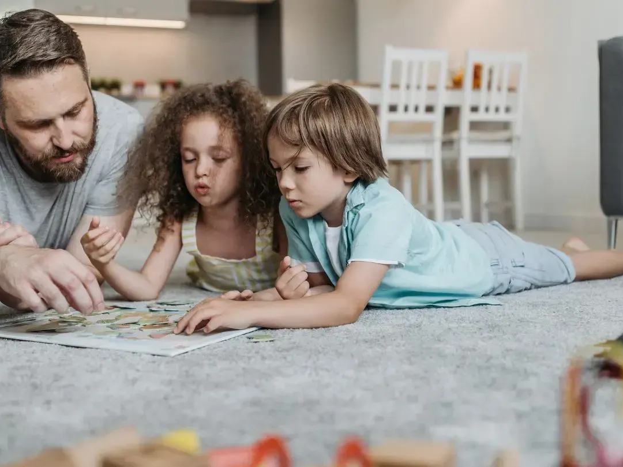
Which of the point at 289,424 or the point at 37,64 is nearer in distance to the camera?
the point at 289,424

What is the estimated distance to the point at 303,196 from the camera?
4.37 feet

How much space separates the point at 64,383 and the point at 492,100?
3618 mm

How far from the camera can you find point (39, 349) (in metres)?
1.08

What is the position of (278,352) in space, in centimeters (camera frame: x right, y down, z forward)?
(-5, 17, 103)

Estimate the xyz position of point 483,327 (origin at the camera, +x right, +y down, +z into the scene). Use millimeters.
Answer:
(283, 154, 1226)

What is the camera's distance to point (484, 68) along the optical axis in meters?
3.98

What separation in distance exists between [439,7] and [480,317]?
431cm

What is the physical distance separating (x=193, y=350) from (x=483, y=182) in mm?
3839

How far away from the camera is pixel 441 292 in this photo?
4.83 ft

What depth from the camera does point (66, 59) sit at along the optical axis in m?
1.32

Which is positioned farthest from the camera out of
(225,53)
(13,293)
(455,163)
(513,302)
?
(225,53)

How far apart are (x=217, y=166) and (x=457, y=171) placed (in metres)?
3.80

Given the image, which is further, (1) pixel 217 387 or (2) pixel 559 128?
(2) pixel 559 128

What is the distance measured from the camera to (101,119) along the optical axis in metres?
1.61

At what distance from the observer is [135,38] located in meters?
6.50

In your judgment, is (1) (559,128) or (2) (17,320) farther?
(1) (559,128)

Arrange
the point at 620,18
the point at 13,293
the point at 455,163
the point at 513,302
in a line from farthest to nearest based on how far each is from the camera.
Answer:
1. the point at 455,163
2. the point at 620,18
3. the point at 513,302
4. the point at 13,293

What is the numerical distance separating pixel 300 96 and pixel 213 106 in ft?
0.84

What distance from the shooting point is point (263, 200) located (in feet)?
5.19

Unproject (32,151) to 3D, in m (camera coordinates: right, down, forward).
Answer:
(-0.52, -0.15, 1.36)

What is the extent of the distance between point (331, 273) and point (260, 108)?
41 cm

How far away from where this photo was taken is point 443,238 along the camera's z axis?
155 centimetres
